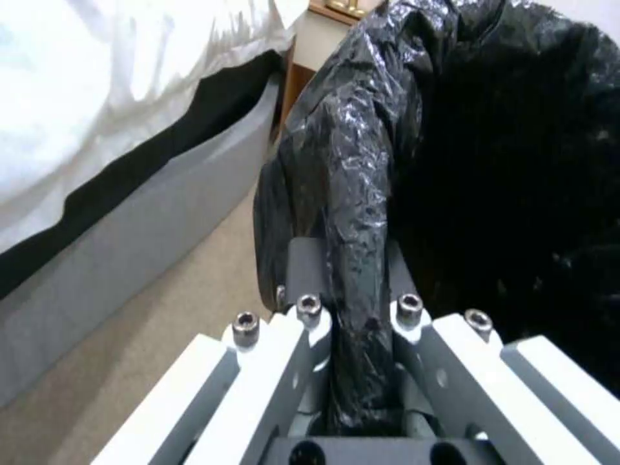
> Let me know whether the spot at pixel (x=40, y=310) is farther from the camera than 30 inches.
no
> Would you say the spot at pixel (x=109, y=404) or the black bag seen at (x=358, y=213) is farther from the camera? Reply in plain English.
The spot at pixel (x=109, y=404).
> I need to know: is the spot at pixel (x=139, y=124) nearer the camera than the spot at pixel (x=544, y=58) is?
no
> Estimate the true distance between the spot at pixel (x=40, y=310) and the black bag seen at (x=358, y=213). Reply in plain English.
I get 21.3 inches.
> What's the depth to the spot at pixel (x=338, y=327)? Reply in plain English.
3.7 inches, roughly.
